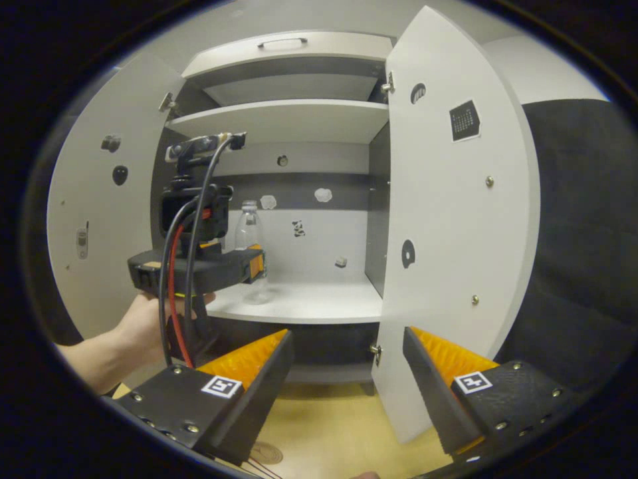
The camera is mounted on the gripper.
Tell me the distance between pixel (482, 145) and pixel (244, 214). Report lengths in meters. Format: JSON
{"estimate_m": 0.418}
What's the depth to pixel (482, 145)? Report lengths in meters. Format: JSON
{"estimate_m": 0.111}
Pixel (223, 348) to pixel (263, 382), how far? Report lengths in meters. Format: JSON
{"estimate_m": 0.552}
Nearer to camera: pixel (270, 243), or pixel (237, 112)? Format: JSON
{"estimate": "pixel (237, 112)"}
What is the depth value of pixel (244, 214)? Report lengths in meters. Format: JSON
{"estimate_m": 0.422}
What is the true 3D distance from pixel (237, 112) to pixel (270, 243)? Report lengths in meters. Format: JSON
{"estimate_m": 0.406}
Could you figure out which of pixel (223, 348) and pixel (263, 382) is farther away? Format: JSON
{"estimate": "pixel (223, 348)"}
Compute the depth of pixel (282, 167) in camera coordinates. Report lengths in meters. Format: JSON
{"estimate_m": 0.584}
